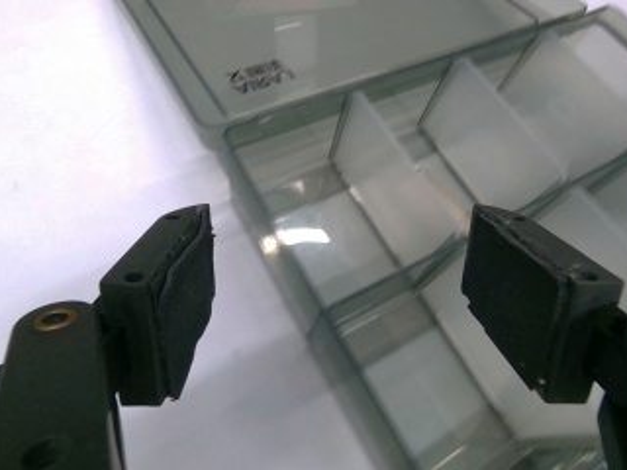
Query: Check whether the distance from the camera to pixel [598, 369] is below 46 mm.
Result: nope
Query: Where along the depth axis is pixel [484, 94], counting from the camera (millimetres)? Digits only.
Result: 159
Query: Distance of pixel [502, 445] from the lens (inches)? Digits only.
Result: 5.6
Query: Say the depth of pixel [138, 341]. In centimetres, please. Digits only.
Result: 7.2
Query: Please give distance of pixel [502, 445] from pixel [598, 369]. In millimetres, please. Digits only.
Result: 89
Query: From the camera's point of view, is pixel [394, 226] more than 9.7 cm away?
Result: yep
